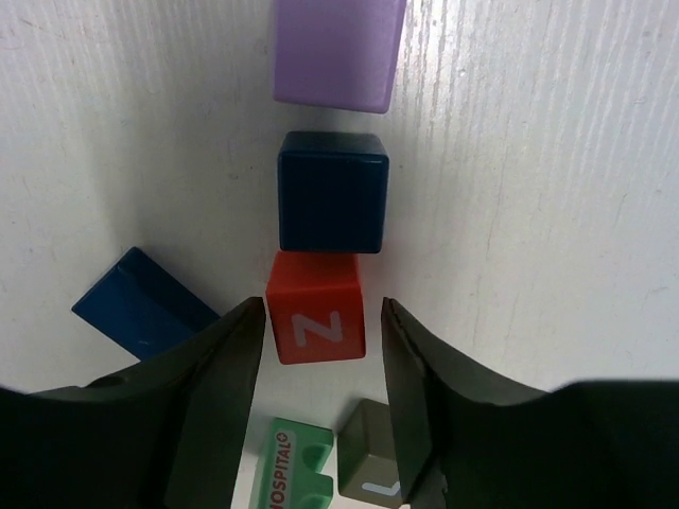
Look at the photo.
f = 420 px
(1) Say how far the tool tip is from the green HOSPITAL block at pixel (286, 461). (in inches)
Solution: 2.9 in
(2) What depth does the camera see the blue brick at pixel (143, 302) at? (in inches)
Solution: 5.8 in
(3) How much do the fingers need to go left or right to get in line with the olive cube at pixel (366, 461)? (in inches)
Solution: right: 0.7 in
(4) how far is the blue brick at pixel (143, 302) off the gripper centerline, left or right? (in inches)
Solution: left: 2.5 in
